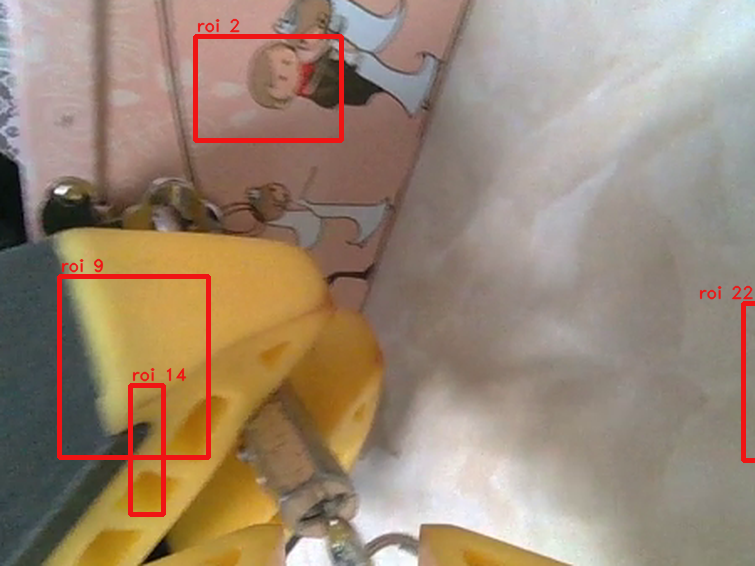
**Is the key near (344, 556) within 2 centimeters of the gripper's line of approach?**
yes

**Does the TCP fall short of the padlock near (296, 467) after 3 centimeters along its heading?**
no

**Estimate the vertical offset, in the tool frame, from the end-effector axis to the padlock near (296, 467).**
up by 0.5 centimeters

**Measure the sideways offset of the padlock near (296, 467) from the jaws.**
left by 0.9 centimeters

